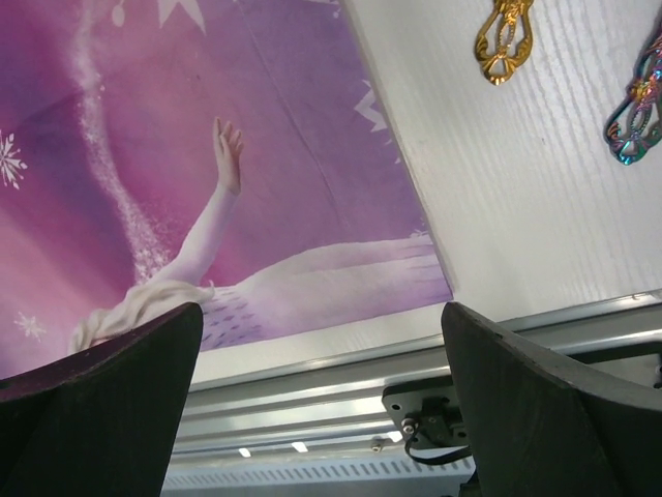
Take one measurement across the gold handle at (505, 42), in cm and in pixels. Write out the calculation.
Actual span: about 2.5 cm
Edge pixels: (476, 42), (532, 43)
Span in pixels = sqrt((532 - 476)^2 + (43 - 42)^2) = 56 px
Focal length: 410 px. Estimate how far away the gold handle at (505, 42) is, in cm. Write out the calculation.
Depth = focal length * actual span / span in pixels = 410 * 2.5 / 56 = 18.3 cm
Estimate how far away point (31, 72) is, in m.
0.251
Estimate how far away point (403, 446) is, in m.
0.355
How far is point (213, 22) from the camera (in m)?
0.211
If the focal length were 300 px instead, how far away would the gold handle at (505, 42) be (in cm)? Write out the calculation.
Depth = focal length * actual span / span in pixels = 300 * 2.5 / 56 = 13.4 cm
